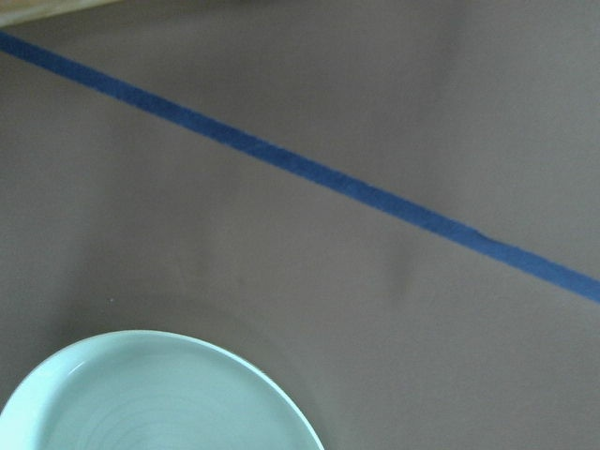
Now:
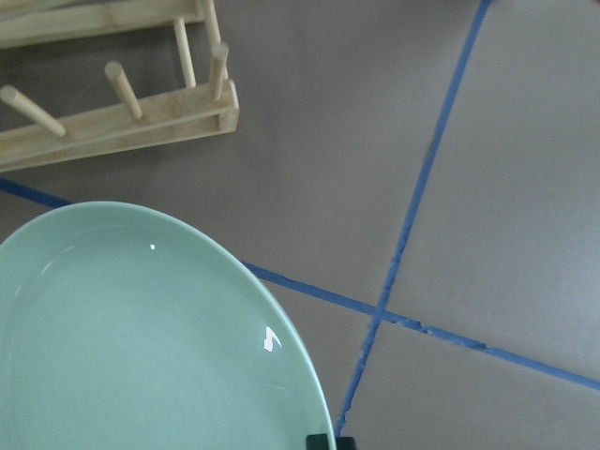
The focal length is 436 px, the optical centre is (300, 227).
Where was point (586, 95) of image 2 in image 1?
out of view
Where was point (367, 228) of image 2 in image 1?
out of view
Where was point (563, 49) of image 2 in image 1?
out of view
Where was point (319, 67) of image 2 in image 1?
out of view
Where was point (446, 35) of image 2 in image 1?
out of view
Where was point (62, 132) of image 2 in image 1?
out of view
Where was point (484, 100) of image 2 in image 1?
out of view
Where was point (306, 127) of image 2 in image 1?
out of view
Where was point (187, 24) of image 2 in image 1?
out of view
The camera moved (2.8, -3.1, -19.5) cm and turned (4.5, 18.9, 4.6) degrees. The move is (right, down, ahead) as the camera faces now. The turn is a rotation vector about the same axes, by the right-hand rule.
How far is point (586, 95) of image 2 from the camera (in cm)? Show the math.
In image 1: out of view, so can't triangulate
Estimated depth ≈ 49.0 cm
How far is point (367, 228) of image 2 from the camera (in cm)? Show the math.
In image 1: out of view, so can't triangulate
Estimated depth ≈ 43.5 cm
